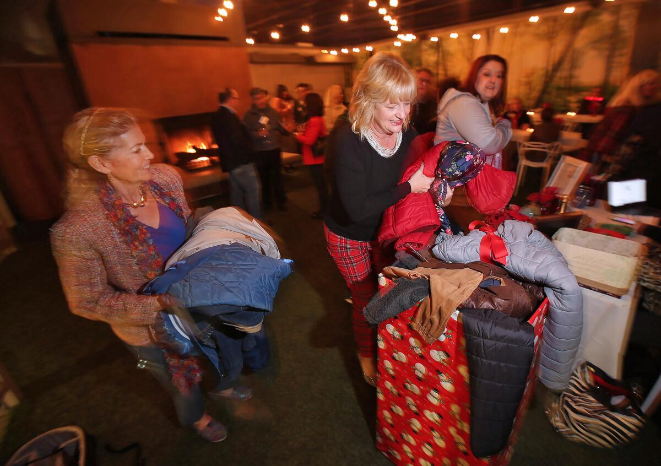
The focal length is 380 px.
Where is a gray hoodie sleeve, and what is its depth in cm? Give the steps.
Location: (478, 125)
Endpoints: (449, 103), (505, 145)
Apparent size = sqrt((505 - 449)**2 + (145 - 103)**2) = 70 px
Actual size ~ 36.4 cm
Depth = focal length * actual size / apparent size = 380 * 36.4 / 70 = 197.6 cm
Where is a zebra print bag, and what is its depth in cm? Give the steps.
Location: (597, 409)
Endpoints: (556, 401), (644, 420)
Apparent size = sqrt((644 - 556)**2 + (420 - 401)**2) = 90 px
Actual size ~ 42.0 cm
Depth = focal length * actual size / apparent size = 380 * 42.0 / 90 = 177.3 cm
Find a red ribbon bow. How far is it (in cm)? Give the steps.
Location: (489, 244)
Endpoints: (476, 220), (503, 264)
Apparent size = sqrt((503 - 476)**2 + (264 - 220)**2) = 52 px
Actual size ~ 19.0 cm
Depth = focal length * actual size / apparent size = 380 * 19.0 / 52 = 138.8 cm
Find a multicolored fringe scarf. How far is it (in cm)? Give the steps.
Location: (150, 265)
Endpoints: (108, 184), (189, 390)
Apparent size = sqrt((189 - 108)**2 + (390 - 184)**2) = 221 px
Actual size ~ 87.3 cm
Depth = focal length * actual size / apparent size = 380 * 87.3 / 221 = 150.1 cm
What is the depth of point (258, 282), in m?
1.322
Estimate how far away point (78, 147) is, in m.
1.339
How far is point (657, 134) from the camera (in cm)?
247.9
